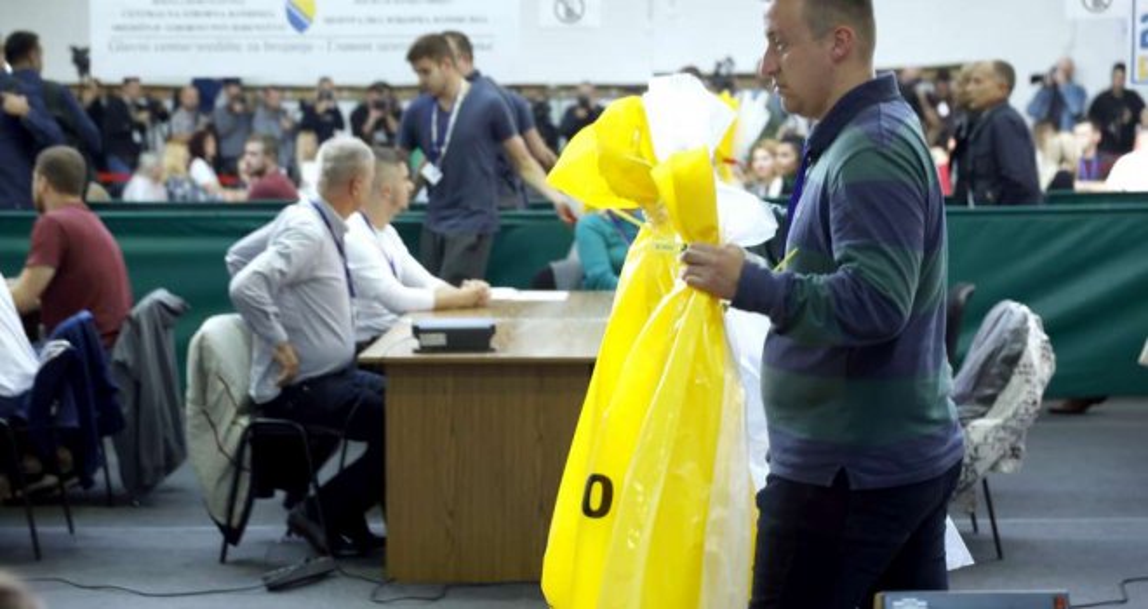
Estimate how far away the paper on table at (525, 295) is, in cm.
652.0
